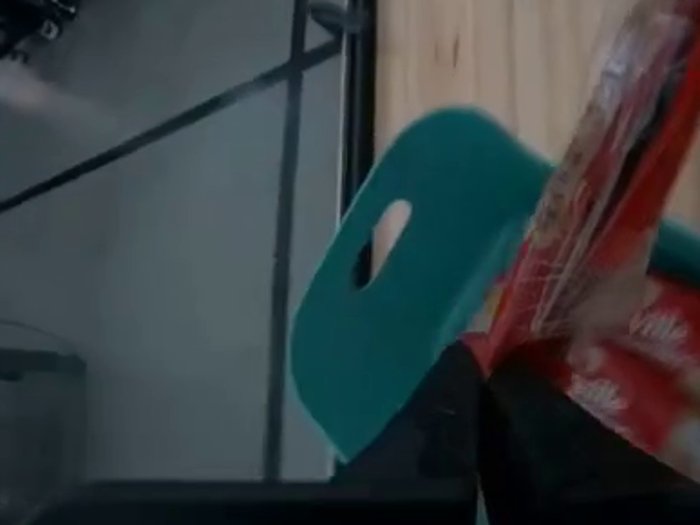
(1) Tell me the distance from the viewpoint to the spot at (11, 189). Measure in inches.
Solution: Approximately 132.3 inches
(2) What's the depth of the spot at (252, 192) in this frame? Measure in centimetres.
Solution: Approximately 200.5 centimetres
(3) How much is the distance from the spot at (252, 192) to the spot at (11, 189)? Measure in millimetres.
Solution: Approximately 1995 millimetres
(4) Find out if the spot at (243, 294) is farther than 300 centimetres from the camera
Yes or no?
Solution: No
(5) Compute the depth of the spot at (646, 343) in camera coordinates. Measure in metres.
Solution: Approximately 0.279 metres
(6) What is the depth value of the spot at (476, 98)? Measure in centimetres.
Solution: Approximately 43.8 centimetres
